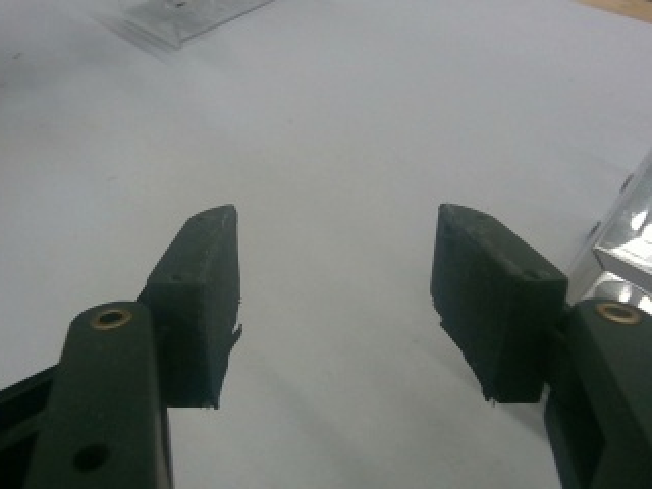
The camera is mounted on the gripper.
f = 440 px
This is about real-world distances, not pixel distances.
Q1. I'd like to know the distance between the point at (304, 41) and the point at (581, 102).
A1. I get 8.0 inches.

Q2. closest to cam between the point at (304, 41) and the point at (186, 424)?
A2. I'd say the point at (186, 424).

Q3. How far is it from the point at (133, 96) over to the point at (200, 104)?
A3. 2.0 inches or so.

Q4. 4 inches — is the point at (113, 327) closer than that to the camera? Reply YES or NO.
A4. YES.

Q5. Please report the distance between the lens and the point at (200, 104).
A5. Roughly 11.5 inches.

